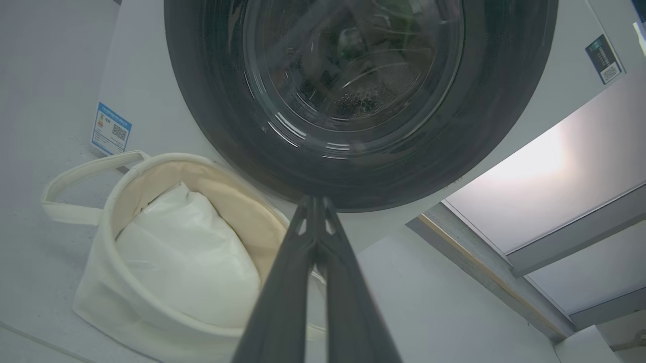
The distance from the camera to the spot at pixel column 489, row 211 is 1.697 m.
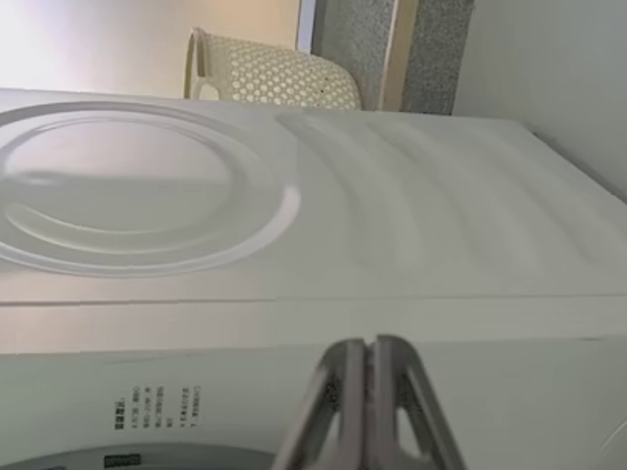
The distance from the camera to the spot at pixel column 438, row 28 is 1.094 m.
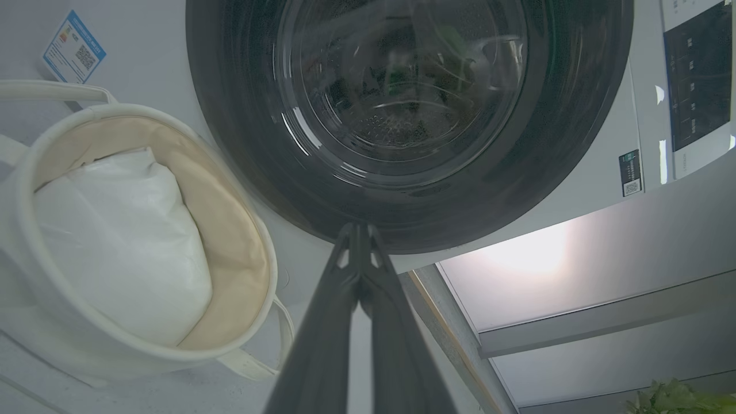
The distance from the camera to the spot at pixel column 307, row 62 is 0.383 m.
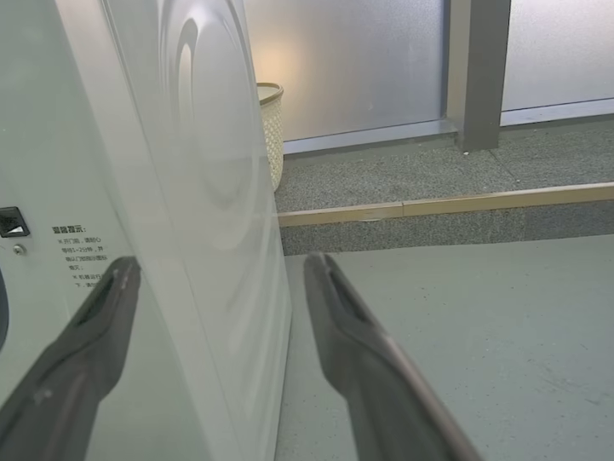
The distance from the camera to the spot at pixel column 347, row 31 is 1.119 m.
